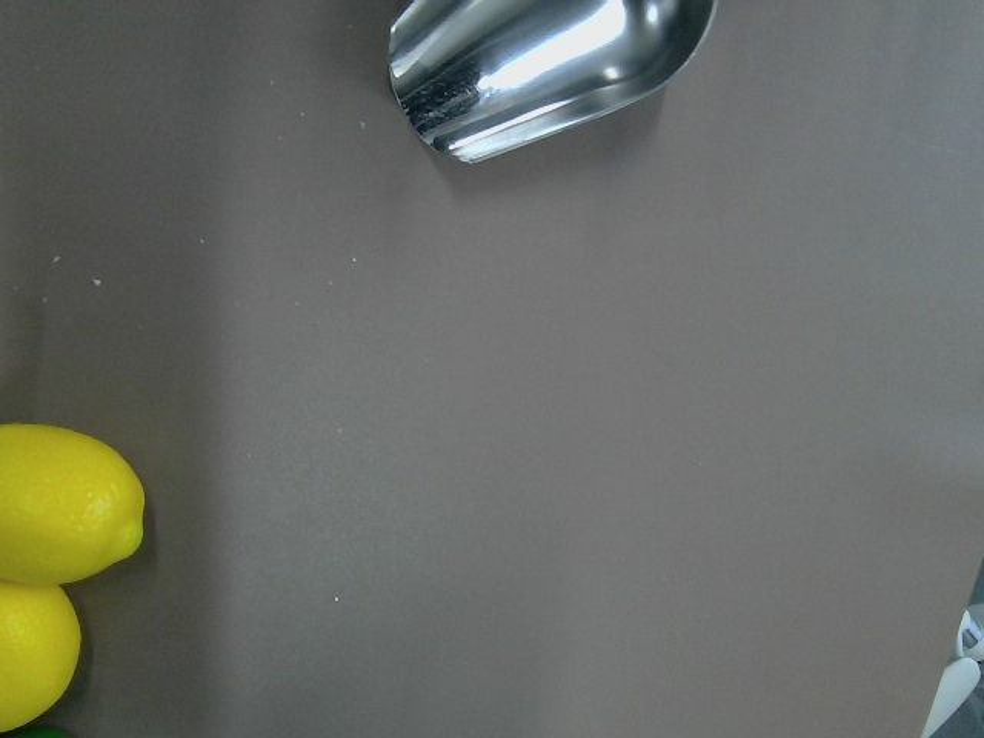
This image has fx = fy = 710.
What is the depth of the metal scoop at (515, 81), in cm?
31.4
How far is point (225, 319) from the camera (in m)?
0.340
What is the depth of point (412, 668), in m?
0.390
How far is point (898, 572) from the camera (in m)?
0.423
